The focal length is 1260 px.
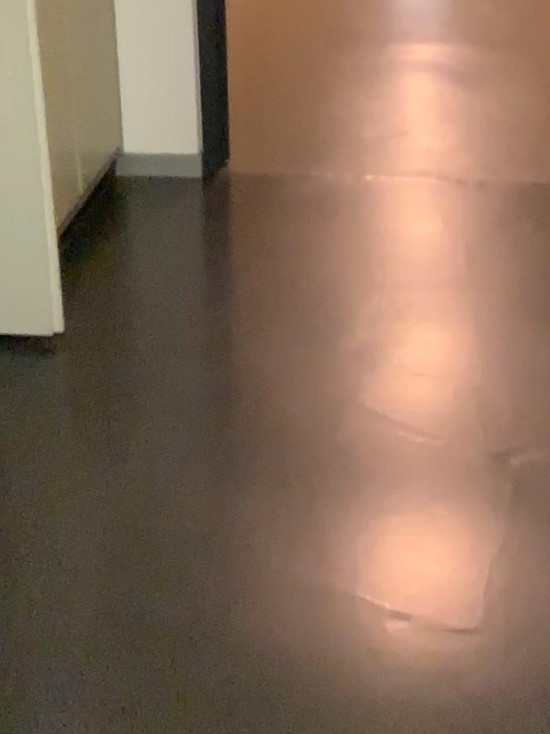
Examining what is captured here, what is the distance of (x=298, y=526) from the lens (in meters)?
2.46

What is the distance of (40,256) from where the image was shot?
10.0ft

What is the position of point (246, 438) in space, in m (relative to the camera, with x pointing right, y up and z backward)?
(-0.06, -0.15, -2.76)

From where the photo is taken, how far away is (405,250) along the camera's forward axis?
144 inches

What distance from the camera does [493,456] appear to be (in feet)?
8.75

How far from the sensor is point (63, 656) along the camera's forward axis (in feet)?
7.09

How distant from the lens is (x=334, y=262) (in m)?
3.60

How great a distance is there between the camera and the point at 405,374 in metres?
3.00

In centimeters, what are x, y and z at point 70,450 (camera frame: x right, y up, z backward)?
(-43, -17, -273)

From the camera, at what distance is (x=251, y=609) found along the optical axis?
2253mm

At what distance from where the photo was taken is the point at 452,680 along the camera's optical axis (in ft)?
6.82

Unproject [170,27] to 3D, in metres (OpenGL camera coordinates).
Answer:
(-0.35, 1.12, -4.09)
